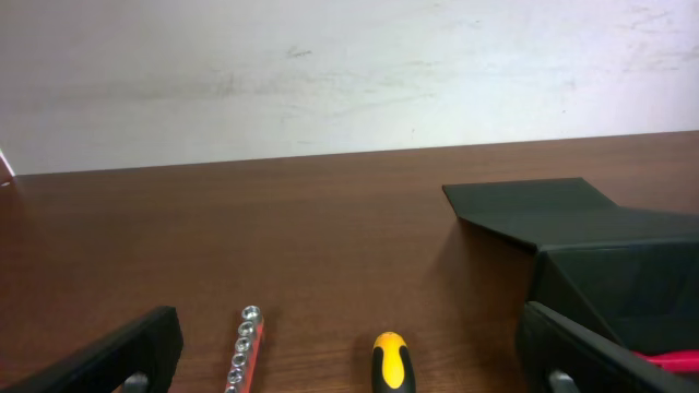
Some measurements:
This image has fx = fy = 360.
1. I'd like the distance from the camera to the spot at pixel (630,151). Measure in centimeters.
~58 centimeters
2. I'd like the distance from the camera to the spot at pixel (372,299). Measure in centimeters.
~33 centimeters
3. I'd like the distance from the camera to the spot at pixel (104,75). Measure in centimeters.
~52 centimeters
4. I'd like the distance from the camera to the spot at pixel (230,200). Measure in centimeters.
~49 centimeters
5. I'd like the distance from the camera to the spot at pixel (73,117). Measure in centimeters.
~54 centimeters
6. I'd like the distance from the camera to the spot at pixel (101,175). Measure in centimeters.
~57 centimeters
